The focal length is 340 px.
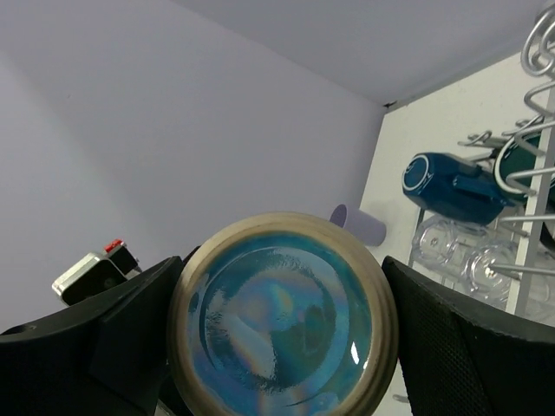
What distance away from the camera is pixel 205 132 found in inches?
30.82

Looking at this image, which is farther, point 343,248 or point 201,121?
point 201,121

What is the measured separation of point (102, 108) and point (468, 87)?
730 millimetres

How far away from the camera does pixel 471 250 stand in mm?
349

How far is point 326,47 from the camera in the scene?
29.59 inches

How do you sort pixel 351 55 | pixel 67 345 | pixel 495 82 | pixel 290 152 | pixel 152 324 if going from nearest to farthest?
pixel 67 345 → pixel 152 324 → pixel 495 82 → pixel 351 55 → pixel 290 152

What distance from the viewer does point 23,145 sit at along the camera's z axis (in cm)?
67.1

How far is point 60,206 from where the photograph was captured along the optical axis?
68.9 centimetres

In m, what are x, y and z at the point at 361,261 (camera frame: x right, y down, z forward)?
(0.027, 0.017, 0.120)

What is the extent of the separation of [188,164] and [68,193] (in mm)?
249

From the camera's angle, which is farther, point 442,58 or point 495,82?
point 442,58

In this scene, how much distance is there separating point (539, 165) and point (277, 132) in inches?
25.87

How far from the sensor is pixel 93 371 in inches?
2.94

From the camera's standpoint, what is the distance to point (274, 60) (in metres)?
0.839

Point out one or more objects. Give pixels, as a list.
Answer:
- clear glasses (460, 251)

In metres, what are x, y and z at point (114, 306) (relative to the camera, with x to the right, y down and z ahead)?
(-0.044, 0.024, 0.087)

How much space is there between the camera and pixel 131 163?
2.402 feet

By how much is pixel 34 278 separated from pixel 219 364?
73.4 centimetres
